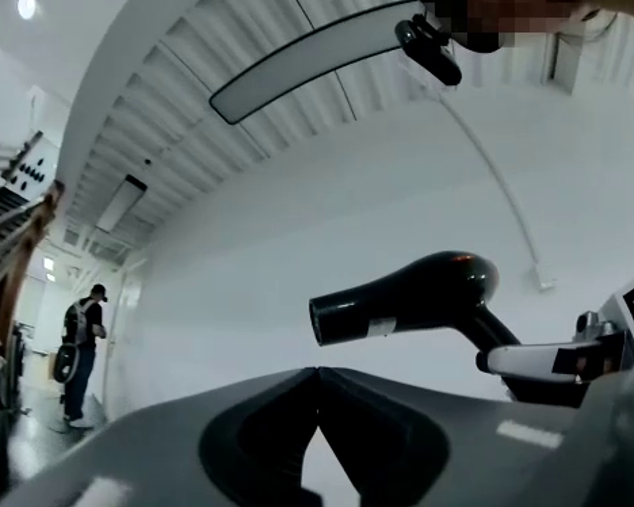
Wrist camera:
is the hair dryer at (417, 305) more distant from the lens than pixel (412, 110)
(Y/N)
N
Need the farther of pixel (424, 358) and pixel (224, 99) from the camera. Tell me briefly.
Pixel (224, 99), I'd say.
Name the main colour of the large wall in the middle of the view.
White
What distance separates pixel (332, 201) from the camera? No need to be exact. Answer in a sentence.
It's roughly 104 centimetres from the lens.
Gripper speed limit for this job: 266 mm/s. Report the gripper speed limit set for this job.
266 mm/s
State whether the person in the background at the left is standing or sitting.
Standing
At what distance from the camera does pixel (140, 370) appear? No need to be exact. Answer in a sentence.
I'd estimate 124 centimetres.
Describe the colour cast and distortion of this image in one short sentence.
The image has a cool, slightly greenish tint with strong wide-angle distortion.
